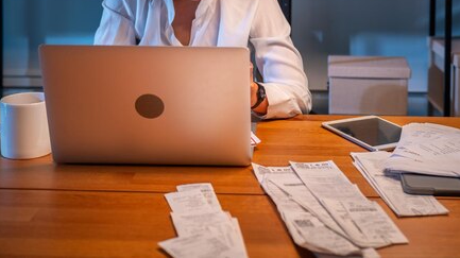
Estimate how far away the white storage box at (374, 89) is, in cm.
348.8
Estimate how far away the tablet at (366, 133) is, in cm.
194.7
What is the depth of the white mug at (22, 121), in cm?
173.8
